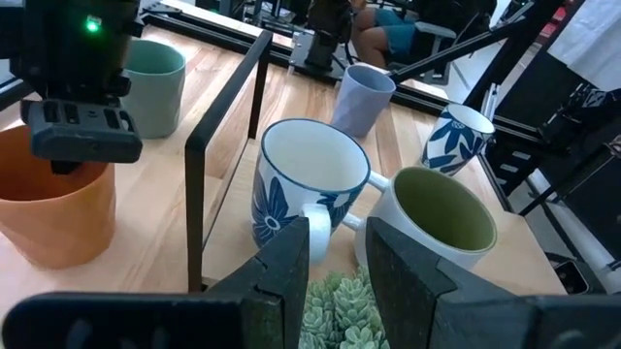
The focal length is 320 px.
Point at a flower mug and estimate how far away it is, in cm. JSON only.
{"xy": [313, 168], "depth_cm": 25.8}
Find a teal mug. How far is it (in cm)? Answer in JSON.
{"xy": [153, 62], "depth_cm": 40.8}
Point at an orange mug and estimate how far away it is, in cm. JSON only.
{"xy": [56, 207], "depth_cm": 21.9}
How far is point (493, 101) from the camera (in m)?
0.670
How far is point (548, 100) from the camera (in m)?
2.509
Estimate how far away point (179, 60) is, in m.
0.399
